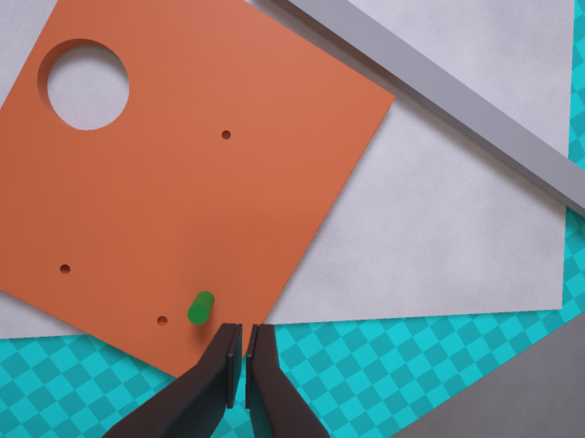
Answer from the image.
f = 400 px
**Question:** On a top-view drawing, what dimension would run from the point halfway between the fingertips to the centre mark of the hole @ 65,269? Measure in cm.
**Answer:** 8.4

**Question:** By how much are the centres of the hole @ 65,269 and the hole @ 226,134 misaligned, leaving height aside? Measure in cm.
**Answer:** 9.4

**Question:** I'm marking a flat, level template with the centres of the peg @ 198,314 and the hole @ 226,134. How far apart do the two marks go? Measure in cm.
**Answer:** 7.6

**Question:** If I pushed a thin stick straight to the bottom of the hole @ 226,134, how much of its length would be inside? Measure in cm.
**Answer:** 0.4

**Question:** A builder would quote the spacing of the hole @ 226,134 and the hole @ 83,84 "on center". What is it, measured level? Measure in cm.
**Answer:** 6.4

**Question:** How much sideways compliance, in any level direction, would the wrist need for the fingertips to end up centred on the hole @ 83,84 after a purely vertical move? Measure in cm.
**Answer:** 11.6

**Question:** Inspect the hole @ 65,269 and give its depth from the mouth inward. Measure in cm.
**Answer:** 0.6

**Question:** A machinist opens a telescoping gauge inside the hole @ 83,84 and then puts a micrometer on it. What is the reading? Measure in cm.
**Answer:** 3.8

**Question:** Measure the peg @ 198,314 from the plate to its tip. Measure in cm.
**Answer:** 1.9

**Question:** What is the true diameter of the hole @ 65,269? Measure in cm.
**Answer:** 0.4

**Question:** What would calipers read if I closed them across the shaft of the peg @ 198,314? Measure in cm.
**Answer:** 0.9

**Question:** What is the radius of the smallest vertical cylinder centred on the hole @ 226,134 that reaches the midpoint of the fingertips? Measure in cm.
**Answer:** 7.1

